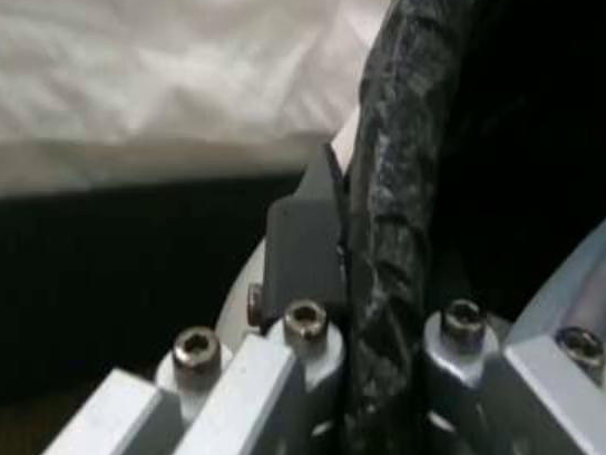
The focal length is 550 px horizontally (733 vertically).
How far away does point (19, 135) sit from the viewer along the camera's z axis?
0.296 meters

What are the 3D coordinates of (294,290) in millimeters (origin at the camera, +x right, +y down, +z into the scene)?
(-2, 8, 98)

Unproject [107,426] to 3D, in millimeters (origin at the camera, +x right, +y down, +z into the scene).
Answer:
(-26, 20, 72)

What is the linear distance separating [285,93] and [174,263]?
138 mm

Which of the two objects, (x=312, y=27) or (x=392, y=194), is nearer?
(x=392, y=194)

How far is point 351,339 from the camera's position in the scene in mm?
92

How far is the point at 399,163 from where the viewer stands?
0.093 meters

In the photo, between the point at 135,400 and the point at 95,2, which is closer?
the point at 135,400

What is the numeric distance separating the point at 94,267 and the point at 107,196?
0.155 feet

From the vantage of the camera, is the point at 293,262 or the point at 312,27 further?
the point at 312,27

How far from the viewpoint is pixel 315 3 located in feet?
1.200

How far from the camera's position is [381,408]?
8.7cm

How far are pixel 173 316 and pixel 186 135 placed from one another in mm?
148

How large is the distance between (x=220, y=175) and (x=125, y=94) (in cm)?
10.7

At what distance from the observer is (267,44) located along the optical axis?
0.357 meters

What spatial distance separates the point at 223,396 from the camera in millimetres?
75

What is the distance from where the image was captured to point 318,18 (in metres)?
0.373

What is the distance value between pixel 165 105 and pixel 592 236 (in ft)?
0.791

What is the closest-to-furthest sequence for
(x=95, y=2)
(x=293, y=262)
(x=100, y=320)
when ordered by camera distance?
(x=293, y=262)
(x=95, y=2)
(x=100, y=320)

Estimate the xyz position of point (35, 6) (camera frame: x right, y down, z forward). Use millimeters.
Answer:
(-134, -83, 266)

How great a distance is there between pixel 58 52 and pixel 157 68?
2.24 inches

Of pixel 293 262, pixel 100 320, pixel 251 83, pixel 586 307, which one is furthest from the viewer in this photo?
pixel 100 320

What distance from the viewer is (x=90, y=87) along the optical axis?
0.304 m
